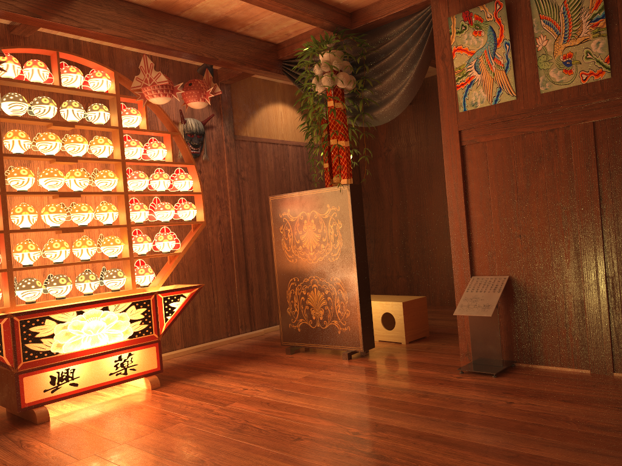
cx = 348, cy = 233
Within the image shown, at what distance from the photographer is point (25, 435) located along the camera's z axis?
2.77m

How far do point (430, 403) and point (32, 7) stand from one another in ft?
10.2

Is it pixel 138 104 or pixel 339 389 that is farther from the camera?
pixel 138 104

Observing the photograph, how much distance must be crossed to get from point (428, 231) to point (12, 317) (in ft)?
13.6

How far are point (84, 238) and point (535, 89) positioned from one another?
9.58 ft

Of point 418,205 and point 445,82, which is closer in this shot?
point 445,82

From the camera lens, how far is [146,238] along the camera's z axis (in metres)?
3.70

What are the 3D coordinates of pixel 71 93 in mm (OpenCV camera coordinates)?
(-1779, -898, 3445)

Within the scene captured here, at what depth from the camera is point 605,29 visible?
9.38ft

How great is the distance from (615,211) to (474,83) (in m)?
1.15

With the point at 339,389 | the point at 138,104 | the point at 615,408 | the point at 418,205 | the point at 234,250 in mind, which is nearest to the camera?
the point at 615,408

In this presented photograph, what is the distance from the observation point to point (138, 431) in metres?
2.70

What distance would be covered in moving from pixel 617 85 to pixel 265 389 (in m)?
2.63

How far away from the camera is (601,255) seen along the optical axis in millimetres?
2968

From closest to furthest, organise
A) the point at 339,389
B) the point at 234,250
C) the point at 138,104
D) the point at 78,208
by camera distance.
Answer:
the point at 339,389, the point at 78,208, the point at 138,104, the point at 234,250

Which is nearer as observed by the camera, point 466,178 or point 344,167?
point 466,178

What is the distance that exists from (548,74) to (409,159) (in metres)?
3.08

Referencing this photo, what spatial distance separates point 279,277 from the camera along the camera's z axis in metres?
4.26

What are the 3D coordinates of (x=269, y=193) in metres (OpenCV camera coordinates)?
(-0.80, -0.40, 5.43)

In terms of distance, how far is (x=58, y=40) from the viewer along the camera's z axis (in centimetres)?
395

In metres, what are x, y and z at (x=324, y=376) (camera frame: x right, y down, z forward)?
(-0.15, 0.92, 3.44)

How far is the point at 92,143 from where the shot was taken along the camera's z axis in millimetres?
3506

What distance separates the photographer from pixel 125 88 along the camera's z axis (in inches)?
170
